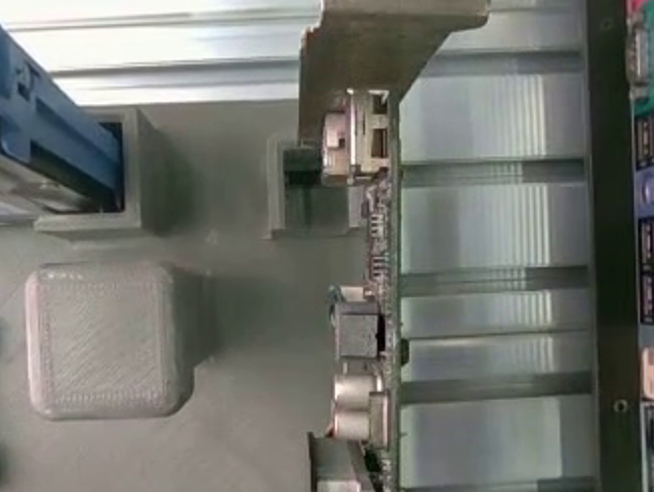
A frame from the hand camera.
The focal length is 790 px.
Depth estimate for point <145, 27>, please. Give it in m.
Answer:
0.295 metres, roughly.
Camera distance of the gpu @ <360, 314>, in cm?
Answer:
The gpu @ <360, 314> sits about 14.5 centimetres away.
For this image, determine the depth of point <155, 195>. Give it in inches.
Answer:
About 10.6 inches from the camera.
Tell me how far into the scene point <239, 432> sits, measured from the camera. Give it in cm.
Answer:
About 28.2 centimetres from the camera.
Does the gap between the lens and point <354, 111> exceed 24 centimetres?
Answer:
No
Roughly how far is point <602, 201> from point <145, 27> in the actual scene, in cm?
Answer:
I get 17.5 centimetres.
